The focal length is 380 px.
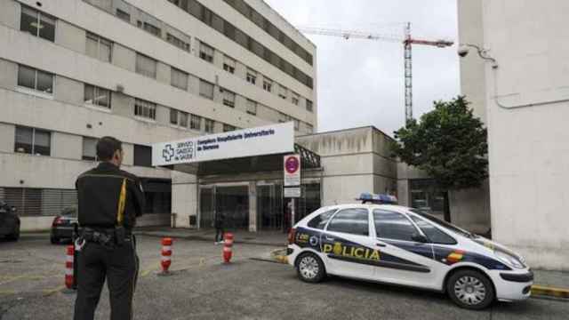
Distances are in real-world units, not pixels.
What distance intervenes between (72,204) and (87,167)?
2.36m

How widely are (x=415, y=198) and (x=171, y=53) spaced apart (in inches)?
826

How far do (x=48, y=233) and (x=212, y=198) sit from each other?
29.0 ft

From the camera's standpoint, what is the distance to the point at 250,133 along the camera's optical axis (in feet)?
53.4

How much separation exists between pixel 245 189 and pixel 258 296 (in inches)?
579

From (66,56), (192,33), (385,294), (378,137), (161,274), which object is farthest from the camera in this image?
(192,33)

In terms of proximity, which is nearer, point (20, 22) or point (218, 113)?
point (20, 22)

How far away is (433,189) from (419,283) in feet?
45.7

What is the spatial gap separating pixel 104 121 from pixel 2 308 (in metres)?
20.9

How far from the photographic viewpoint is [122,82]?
25953 millimetres

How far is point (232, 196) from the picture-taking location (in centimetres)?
2183

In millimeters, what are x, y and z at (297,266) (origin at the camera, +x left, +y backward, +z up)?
(-269, -7977, -2213)

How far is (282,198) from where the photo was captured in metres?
20.2

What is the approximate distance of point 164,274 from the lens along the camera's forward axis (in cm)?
845

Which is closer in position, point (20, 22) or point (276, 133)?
point (276, 133)

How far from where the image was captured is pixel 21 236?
1852cm

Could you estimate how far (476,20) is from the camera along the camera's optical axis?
25.6 m

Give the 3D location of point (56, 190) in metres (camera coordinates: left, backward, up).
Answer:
(13.34, -22.41, -1.79)

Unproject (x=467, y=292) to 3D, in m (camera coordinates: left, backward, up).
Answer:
(-2.92, -6.13, -2.13)

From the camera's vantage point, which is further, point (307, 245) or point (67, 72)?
point (67, 72)

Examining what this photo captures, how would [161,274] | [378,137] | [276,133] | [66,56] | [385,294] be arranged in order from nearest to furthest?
[385,294] → [161,274] → [276,133] → [378,137] → [66,56]

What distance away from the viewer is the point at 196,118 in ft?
105

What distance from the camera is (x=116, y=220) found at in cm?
355
